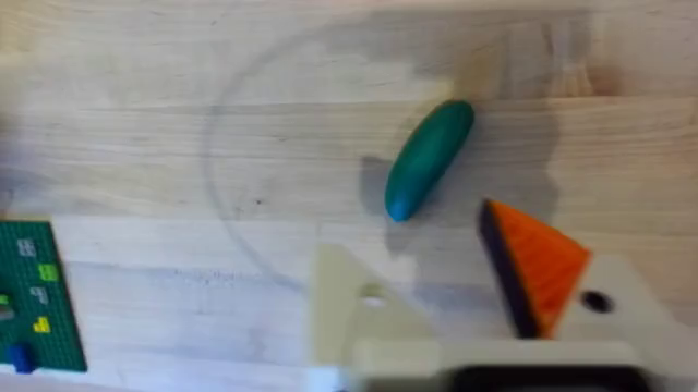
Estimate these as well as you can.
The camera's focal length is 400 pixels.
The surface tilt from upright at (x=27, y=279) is 89 degrees.
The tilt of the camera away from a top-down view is 19 degrees.
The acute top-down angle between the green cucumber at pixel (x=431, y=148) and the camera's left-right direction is 59 degrees.
